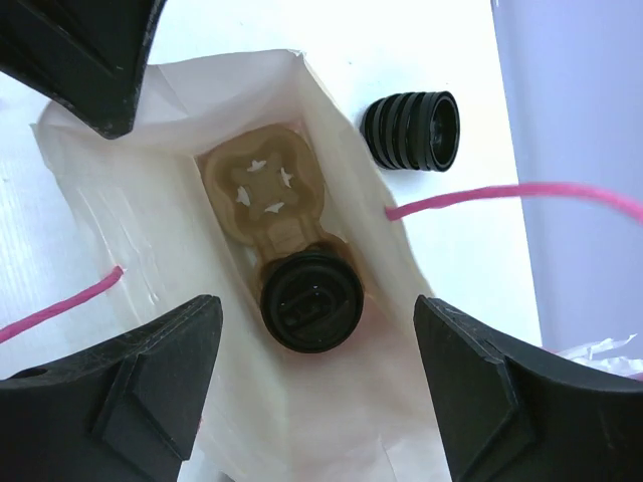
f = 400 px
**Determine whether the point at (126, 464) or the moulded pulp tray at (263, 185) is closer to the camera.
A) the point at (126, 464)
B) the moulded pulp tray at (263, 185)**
A

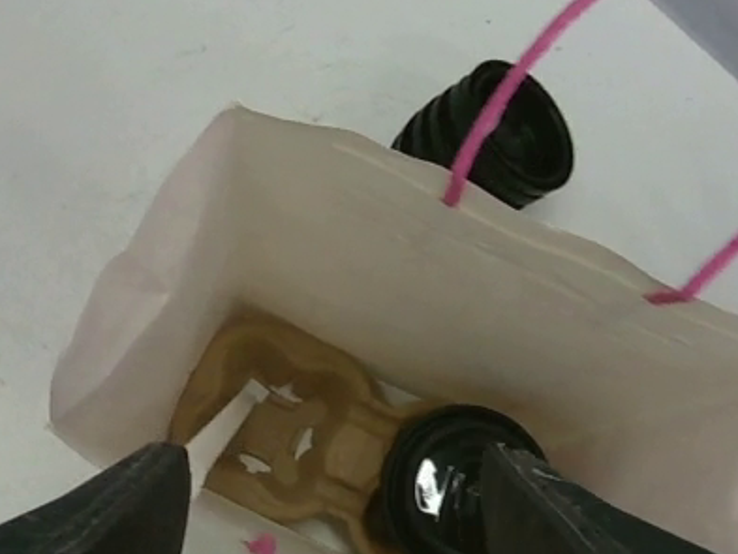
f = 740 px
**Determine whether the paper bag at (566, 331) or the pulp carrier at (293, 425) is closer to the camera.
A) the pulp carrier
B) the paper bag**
B

